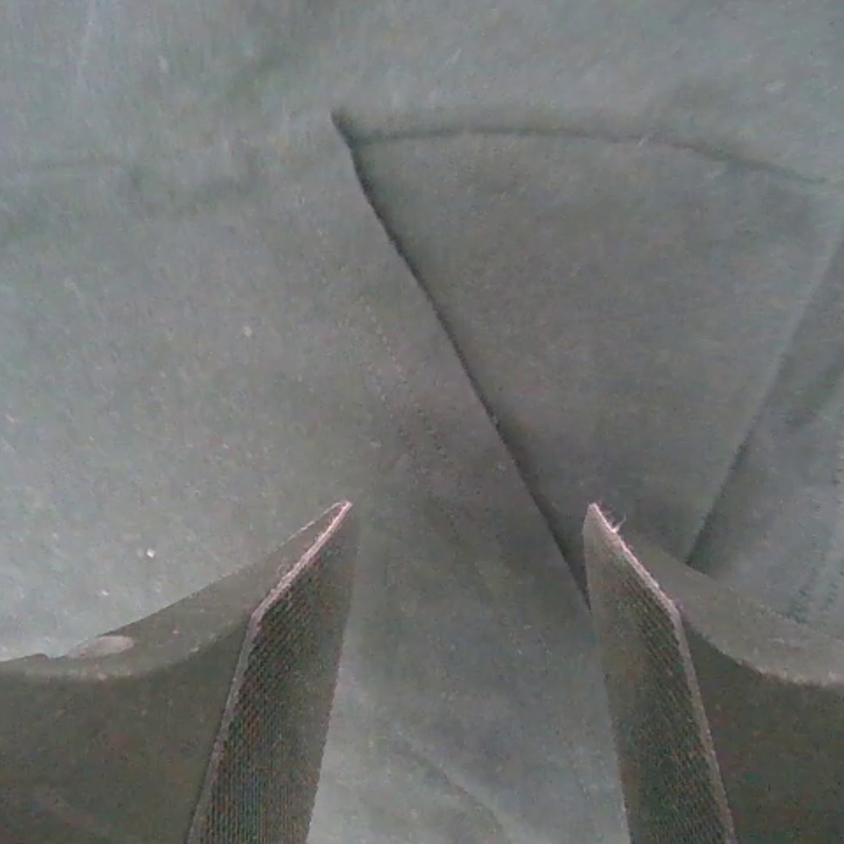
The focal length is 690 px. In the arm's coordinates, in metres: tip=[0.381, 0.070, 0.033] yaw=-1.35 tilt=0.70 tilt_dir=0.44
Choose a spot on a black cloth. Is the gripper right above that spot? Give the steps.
Black cloth: pixel (261, 262)
Where the gripper would land: (484, 494)
Gap right in the image: about -0.054 m
Gap up in the image: about 0.055 m
Image right, in the arm's axes = (cos(yaw), sin(yaw)) = (cos(-1.35), sin(-1.35)) = (0.219, -0.976)
Image up, in the arm's axes = (-sin(yaw), cos(yaw)) = (0.976, 0.219)
Move = gap right * image right + gap up * image up = -0.054 * (0.219, -0.976) + 0.055 * (0.976, 0.219) = (0.042, 0.065) m
Goal = tip + move = (0.381, 0.070) + (0.042, 0.065) = (0.423, 0.135) m
Length of the move = sqrt(0.042^2 + 0.065^2) = 0.077 m
Lined up (within 0.02 m)? 0.077 >= 0.02, so no
